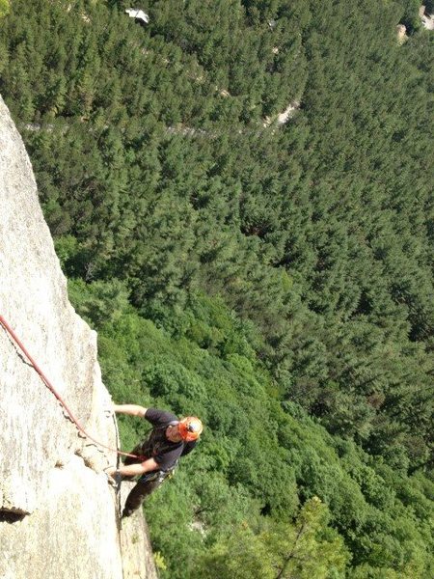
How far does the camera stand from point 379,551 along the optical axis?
129 ft

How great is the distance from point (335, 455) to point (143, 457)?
42.9 meters

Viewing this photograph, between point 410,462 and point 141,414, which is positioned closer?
point 141,414

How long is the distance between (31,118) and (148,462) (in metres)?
72.6

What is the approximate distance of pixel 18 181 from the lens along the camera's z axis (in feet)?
30.2

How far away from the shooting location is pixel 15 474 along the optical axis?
23.9 feet

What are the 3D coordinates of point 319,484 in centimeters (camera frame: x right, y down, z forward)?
(857, 1630, 4228)

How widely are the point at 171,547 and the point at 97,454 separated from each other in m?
11.3

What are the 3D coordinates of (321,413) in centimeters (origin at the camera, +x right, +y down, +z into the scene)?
(1306, 1547, 6322)

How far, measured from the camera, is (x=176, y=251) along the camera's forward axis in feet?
202

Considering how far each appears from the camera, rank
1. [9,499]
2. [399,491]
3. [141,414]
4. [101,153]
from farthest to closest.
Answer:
1. [101,153]
2. [399,491]
3. [141,414]
4. [9,499]

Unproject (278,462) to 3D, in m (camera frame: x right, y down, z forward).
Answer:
(4.98, 14.09, 41.22)

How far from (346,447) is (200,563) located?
39.4 metres

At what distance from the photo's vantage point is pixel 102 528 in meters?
10.2

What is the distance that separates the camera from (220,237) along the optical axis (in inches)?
2955

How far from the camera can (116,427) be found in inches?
512

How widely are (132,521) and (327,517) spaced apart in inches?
1268

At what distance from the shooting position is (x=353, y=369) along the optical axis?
71.8 meters

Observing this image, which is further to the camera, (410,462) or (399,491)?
(410,462)

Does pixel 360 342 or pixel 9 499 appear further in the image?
pixel 360 342

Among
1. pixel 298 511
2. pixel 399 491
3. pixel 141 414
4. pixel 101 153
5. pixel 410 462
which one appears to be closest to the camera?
pixel 141 414

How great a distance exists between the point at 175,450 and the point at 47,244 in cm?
508

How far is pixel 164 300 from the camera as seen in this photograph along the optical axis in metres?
57.2
